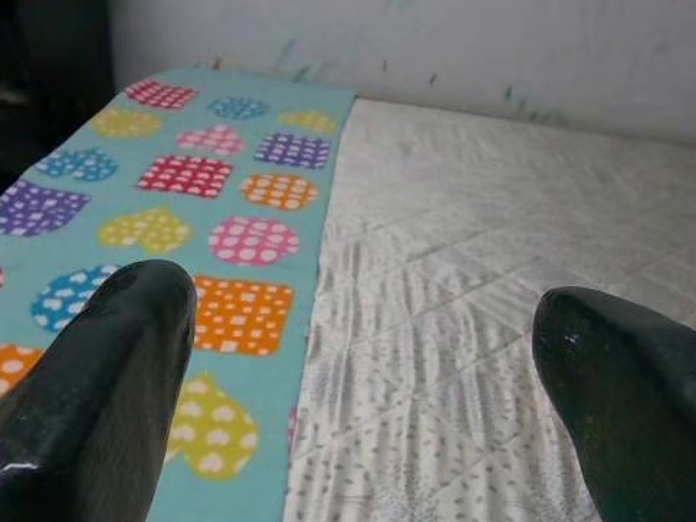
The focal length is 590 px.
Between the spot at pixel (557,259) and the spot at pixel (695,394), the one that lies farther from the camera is the spot at pixel (557,259).
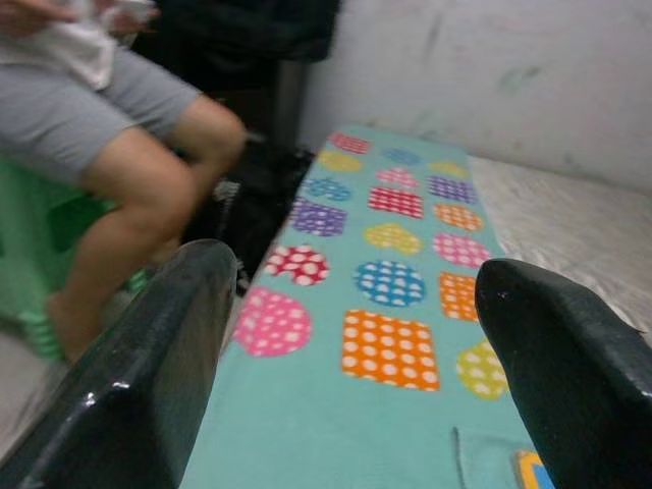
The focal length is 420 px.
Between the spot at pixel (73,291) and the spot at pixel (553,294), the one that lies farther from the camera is the spot at pixel (73,291).
